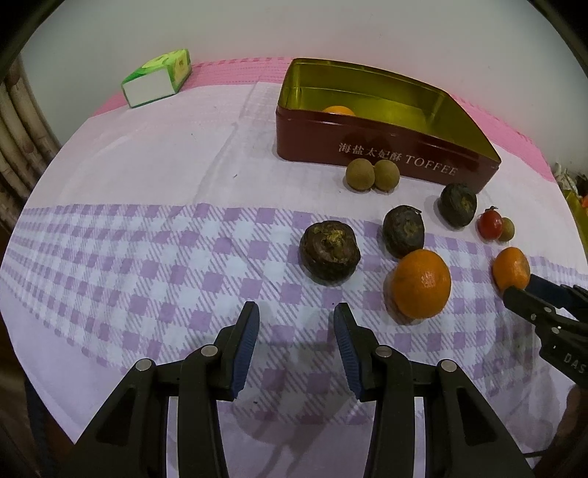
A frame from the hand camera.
1. Suppose the arm on whichever side of the frame is closer handles the small orange near (421, 281). Is that the left-side arm?
no
2. To check whether a tray fits between them, you run a ruler from the red fruit near (488, 216) toward the dark shrivelled fruit near (329, 253). Which way in the picture does it point, right or left?
left
3. If someone meant to list the dark shrivelled fruit near (329, 253) and the small orange near (421, 281) from left to right but mistakenly went right to left, which would they name first, the dark shrivelled fruit near (329, 253) or the small orange near (421, 281)?
the small orange
